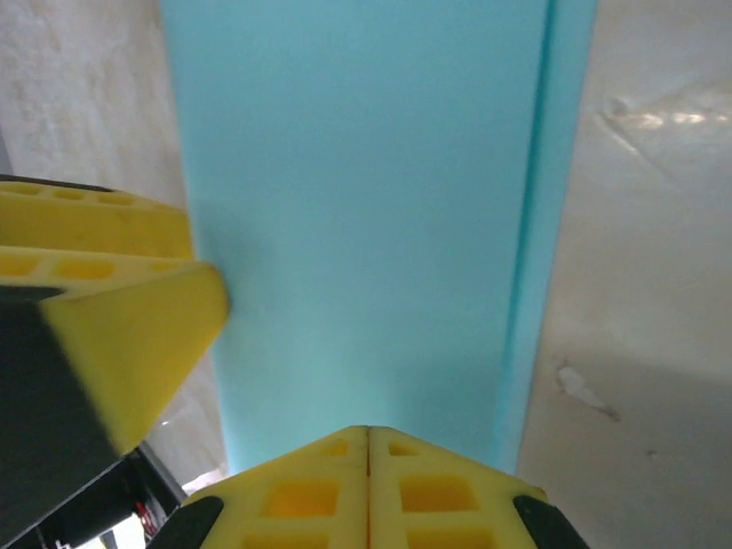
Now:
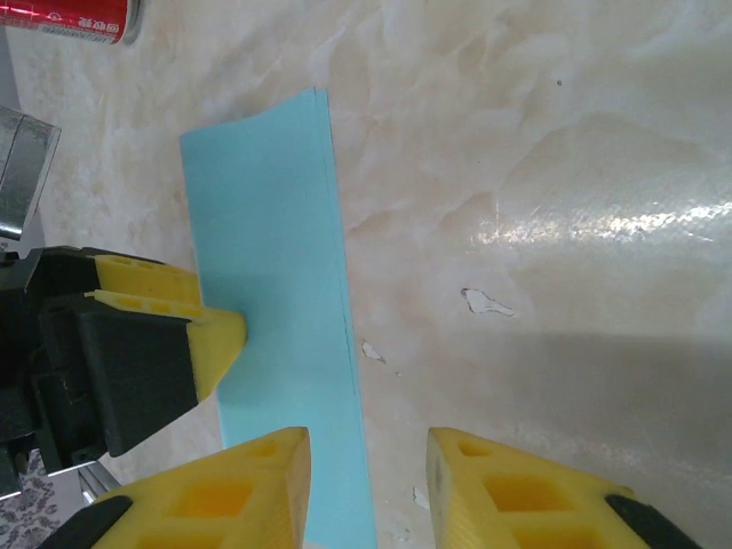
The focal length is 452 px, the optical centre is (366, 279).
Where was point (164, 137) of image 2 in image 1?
out of view
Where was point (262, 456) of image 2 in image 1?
on the gripper
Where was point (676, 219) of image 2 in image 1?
out of view
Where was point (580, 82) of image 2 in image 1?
out of view
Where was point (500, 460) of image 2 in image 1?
on the gripper
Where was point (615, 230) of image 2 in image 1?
out of view
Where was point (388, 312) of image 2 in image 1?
[669, 330]
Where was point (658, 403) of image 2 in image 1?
out of view
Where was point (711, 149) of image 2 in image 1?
out of view
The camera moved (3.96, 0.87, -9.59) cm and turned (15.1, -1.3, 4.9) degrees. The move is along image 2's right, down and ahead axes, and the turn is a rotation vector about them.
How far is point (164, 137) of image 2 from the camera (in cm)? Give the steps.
Match in image 1: out of view, so can't triangulate
Depth ≈ 27.2 cm
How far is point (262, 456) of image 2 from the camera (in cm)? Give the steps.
Match in image 1: it moves with the camera, so can't triangulate
Depth ≈ 7.7 cm
